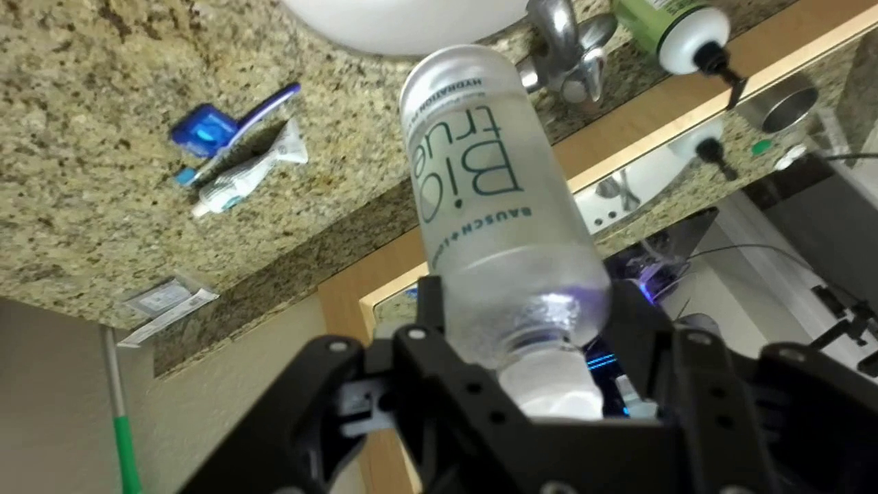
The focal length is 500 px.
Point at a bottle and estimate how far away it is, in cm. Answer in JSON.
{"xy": [513, 258], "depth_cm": 15.0}
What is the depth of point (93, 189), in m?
0.56
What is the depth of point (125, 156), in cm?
54.1
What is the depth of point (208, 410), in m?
0.72
